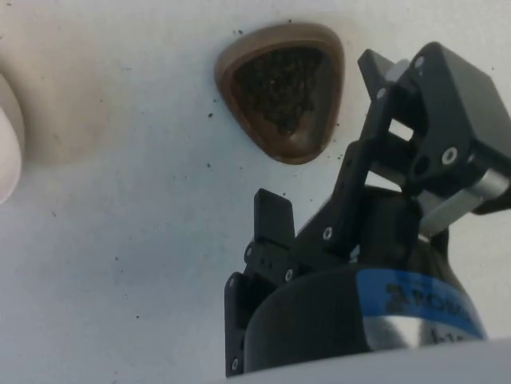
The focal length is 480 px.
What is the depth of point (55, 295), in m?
0.43
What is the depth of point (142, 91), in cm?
31.0
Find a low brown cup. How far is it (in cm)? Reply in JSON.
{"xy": [297, 148], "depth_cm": 32.7}
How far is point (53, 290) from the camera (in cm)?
43.0
